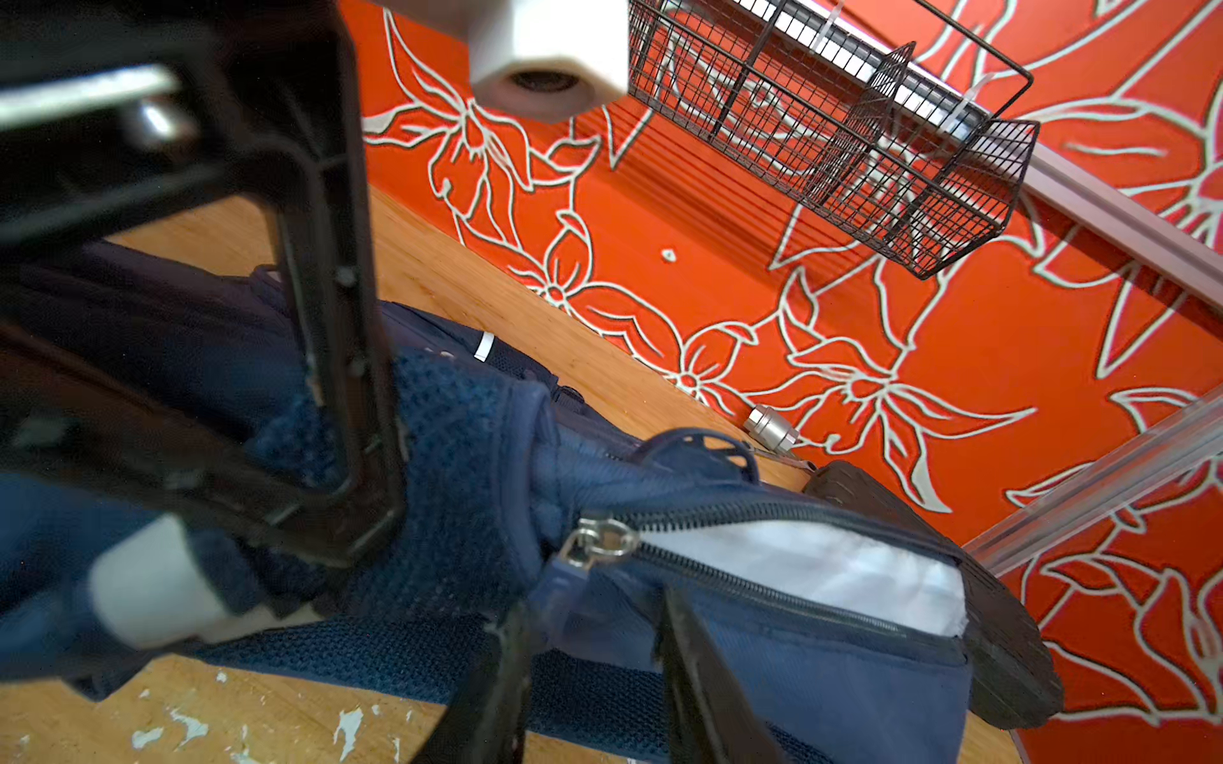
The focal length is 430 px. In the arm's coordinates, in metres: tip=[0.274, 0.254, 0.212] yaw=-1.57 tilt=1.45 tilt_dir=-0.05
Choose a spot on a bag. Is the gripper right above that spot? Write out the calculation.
Bag: pixel (91, 593)
Spot straight below the gripper: (592, 612)
Error right in the image ≈ -0.077 m
Error up in the image ≈ -0.017 m, ignoring height (the point only appears above the landing spot because of the viewpoint)
Image right, in the arm's axes = (cos(yaw), sin(yaw)) = (cos(-1.57), sin(-1.57)) = (0.001, -1.000)
Image up, in the arm's axes = (-sin(yaw), cos(yaw)) = (1.000, 0.001)
Move = error right · image right + error up · image up = -0.077 · (0.001, -1.000) + (-0.017) · (1.000, 0.001) = (-0.017, 0.077) m
Target = tip + move = (0.274, 0.254) + (-0.017, 0.077) = (0.257, 0.331) m
Distance to move = √((-0.017)² + 0.077²) = 0.079 m
Lined up (within 0.02 m)? 0.079 ≥ 0.02, so no
